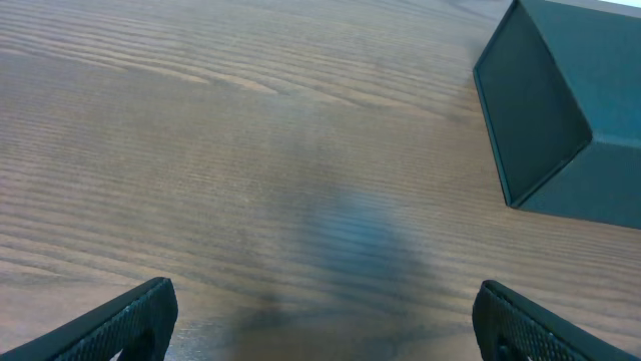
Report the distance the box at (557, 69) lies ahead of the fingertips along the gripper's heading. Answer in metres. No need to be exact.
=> Around 0.17 m forward.
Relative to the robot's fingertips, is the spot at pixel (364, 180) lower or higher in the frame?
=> The spot at pixel (364, 180) is higher in the frame.
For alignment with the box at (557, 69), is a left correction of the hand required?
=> no
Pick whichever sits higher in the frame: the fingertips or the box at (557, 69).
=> The box at (557, 69) is higher in the frame.
